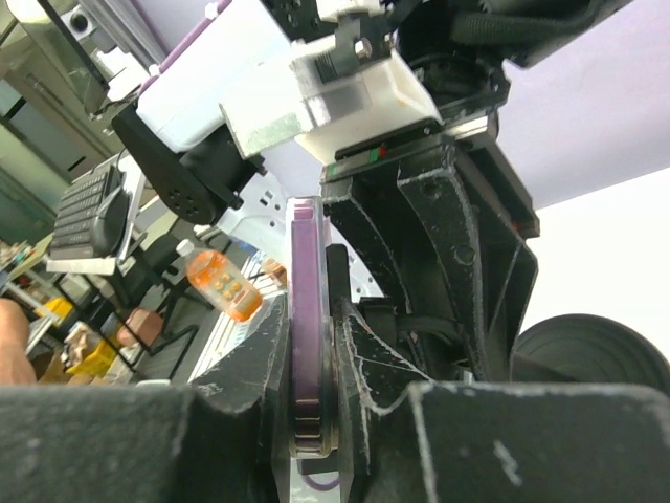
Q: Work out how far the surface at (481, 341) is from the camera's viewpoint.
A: 196 mm
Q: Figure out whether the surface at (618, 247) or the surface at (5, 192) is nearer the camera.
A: the surface at (618, 247)
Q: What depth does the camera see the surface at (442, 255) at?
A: 191 mm
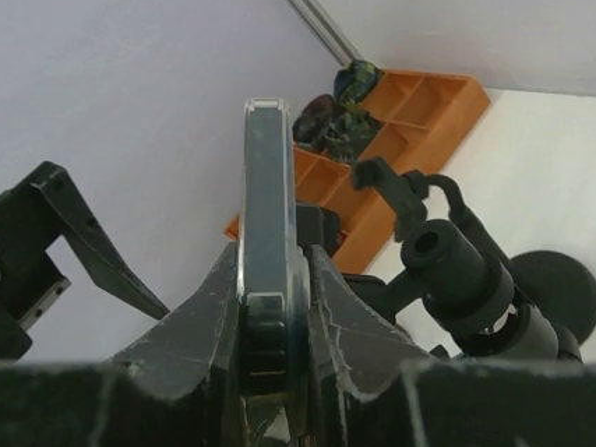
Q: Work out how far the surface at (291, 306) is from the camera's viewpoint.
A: 110 mm
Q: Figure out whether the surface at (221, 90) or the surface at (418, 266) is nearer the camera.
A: the surface at (418, 266)
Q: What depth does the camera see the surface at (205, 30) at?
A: 889 mm
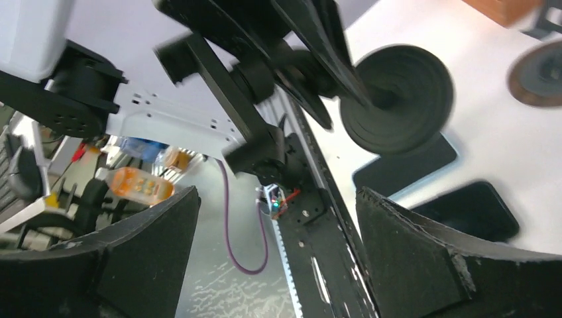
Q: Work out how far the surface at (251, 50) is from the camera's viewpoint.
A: 159 mm
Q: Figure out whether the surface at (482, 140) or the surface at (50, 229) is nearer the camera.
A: the surface at (482, 140)
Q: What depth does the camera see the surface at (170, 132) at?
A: 387 mm
